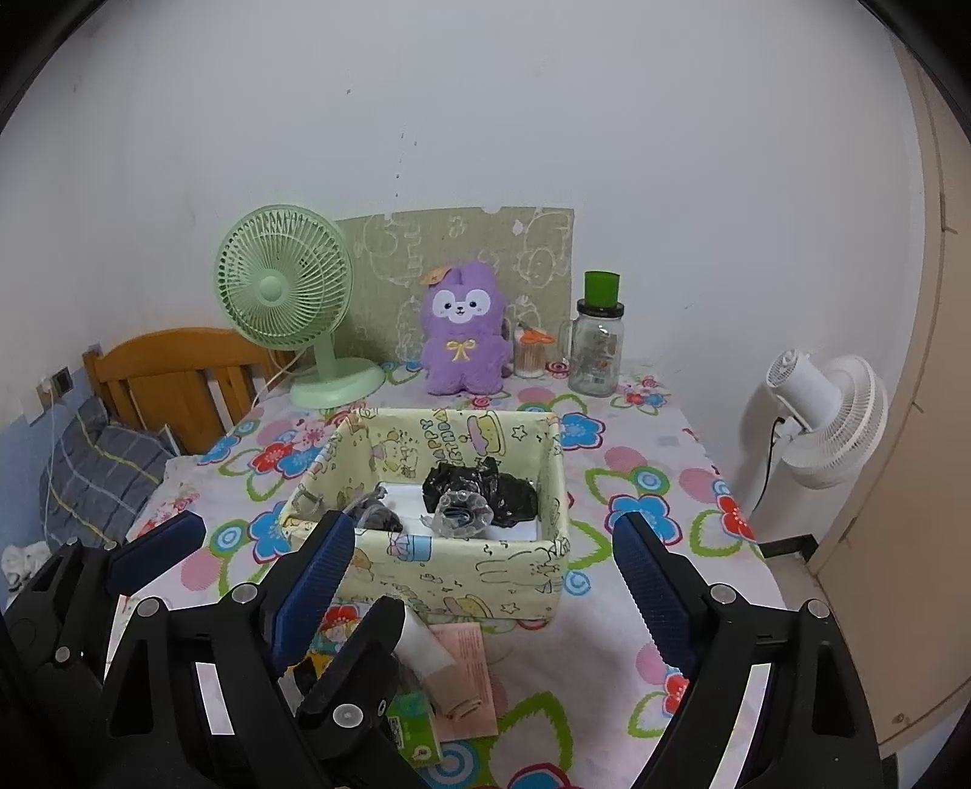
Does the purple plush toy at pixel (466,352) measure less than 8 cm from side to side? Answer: Nope
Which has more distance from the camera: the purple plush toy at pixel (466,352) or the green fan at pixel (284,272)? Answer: The purple plush toy
